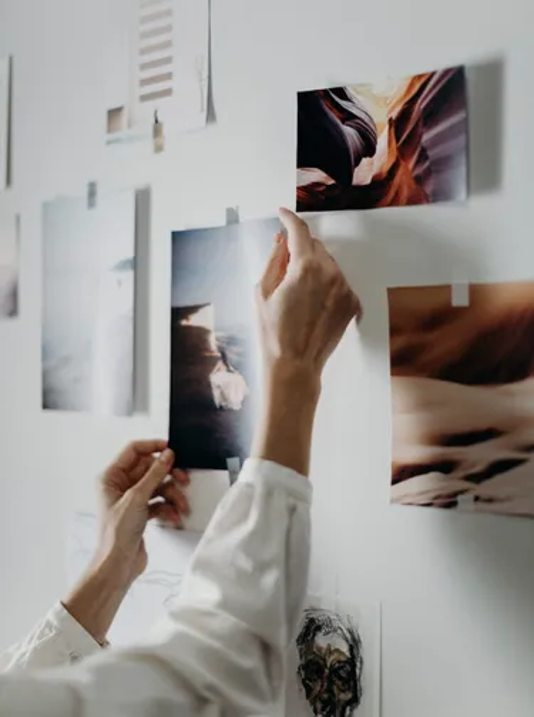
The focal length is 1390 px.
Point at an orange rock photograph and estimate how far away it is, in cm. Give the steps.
Location: (383, 144)
Opposite edges: (298, 165), (466, 121)
Size in the image = sqrt((466 - 298)**2 + (165 - 121)**2) = 174 px
Actual size ~ 14.5 cm
Distance = focal length * actual size / size in the image = 1390 * 14.5 / 174 = 115.8 cm
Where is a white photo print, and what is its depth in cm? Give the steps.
Location: (89, 305)
Opposite edges: (86, 199), (86, 410)
Size in the image = 410 - 199 = 211 px
Actual size ~ 20.9 cm
Distance = focal length * actual size / size in the image = 1390 * 20.9 / 211 = 137.7 cm
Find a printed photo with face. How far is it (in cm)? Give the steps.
Location: (215, 342)
Opposite edges: (207, 467), (224, 228)
Size in the image = sqrt((224 - 207)**2 + (467 - 228)**2) = 240 px
Actual size ~ 21.9 cm
Distance = focal length * actual size / size in the image = 1390 * 21.9 / 240 = 126.8 cm
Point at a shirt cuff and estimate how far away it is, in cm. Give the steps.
Location: (278, 478)
Opposite edges: (244, 465), (312, 491)
Size in the image = sqrt((312 - 244)**2 + (491 - 465)**2) = 73 px
Actual size ~ 5.6 cm
Distance = focal length * actual size / size in the image = 1390 * 5.6 / 73 = 106.6 cm
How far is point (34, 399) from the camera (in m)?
1.434
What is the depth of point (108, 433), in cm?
135.9
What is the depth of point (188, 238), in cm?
128.3
